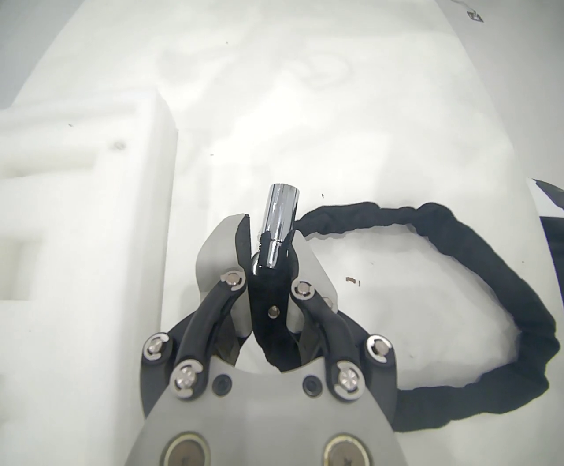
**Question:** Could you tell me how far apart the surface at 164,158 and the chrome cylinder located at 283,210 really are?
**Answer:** approximately 126 mm

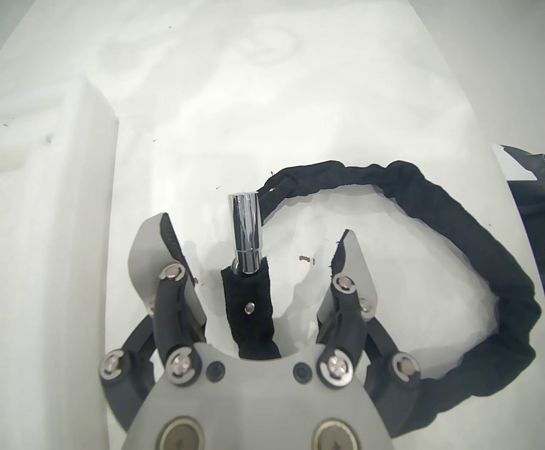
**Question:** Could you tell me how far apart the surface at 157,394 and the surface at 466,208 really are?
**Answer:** approximately 244 mm

